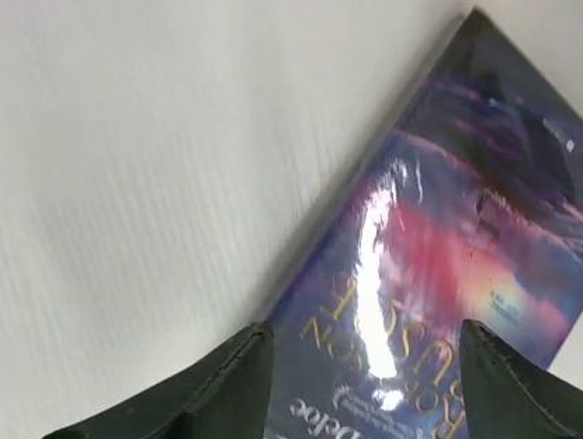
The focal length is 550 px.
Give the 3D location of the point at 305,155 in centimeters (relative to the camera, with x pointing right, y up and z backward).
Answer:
(0.7, 2.8, -25.2)

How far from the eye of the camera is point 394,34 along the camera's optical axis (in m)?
0.259

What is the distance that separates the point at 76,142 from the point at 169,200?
4.0cm

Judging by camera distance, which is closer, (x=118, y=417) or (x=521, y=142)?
(x=118, y=417)

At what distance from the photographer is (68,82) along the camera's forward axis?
225mm

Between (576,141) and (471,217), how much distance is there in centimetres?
7.4

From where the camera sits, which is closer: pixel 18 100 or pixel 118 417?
pixel 118 417

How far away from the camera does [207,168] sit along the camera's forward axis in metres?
0.241

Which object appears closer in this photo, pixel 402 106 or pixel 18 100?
pixel 18 100

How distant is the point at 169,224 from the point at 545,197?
0.182 metres

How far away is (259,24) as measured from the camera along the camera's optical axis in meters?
0.243

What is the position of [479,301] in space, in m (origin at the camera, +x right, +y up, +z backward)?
(0.093, -0.040, -0.260)

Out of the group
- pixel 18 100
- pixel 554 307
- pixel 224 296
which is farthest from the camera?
pixel 554 307

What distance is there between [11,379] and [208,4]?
0.555 feet

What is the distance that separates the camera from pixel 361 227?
0.796 feet

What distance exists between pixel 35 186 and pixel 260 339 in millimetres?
134

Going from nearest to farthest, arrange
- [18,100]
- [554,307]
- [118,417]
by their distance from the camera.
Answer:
[118,417]
[18,100]
[554,307]

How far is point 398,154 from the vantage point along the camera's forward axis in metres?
0.246

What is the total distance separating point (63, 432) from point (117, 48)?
181 millimetres

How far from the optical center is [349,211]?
0.242 metres

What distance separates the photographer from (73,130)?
0.227 metres

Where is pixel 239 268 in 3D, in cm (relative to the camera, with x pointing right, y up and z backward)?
(-2.2, -2.2, -24.7)

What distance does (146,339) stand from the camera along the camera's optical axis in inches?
9.38
